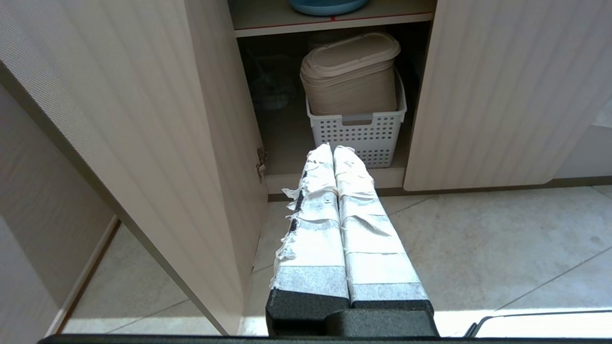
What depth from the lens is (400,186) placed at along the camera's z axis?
2.982ft

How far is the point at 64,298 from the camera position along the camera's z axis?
75.2cm

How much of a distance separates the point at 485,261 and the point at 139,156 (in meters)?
0.808

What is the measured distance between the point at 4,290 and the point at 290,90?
1017 millimetres

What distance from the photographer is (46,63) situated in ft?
0.857

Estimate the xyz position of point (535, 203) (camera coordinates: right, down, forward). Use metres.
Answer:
(0.652, 0.079, 0.880)

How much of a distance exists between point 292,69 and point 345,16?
62.6 centimetres

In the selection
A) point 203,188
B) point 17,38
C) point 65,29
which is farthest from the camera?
point 203,188

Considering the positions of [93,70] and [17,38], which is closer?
[17,38]

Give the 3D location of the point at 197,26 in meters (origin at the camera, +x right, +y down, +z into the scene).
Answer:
(-0.177, -0.241, 0.496)

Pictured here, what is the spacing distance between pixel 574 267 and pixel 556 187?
10.56 inches

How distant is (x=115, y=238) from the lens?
0.923m

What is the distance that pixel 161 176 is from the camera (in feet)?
1.351

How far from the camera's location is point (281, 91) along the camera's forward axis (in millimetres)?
1253

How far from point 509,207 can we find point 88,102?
999 millimetres

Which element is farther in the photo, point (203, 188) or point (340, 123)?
point (340, 123)

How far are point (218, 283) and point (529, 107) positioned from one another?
771 mm

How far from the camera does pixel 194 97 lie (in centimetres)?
48.7

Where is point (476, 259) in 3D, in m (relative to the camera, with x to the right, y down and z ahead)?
(0.431, 0.214, 0.787)

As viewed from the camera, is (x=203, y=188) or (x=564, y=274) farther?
(x=564, y=274)

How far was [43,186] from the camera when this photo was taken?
0.711 metres

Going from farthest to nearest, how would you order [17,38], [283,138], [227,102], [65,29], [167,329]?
1. [283,138]
2. [167,329]
3. [227,102]
4. [65,29]
5. [17,38]

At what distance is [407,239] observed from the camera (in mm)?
846
